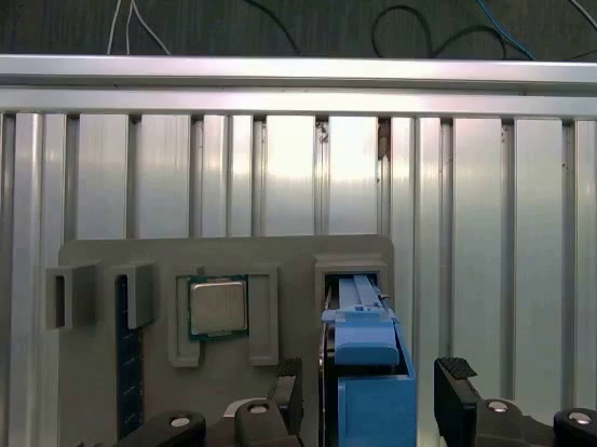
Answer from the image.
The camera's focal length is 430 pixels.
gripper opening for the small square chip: 0.03 m
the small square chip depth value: 0.25 m
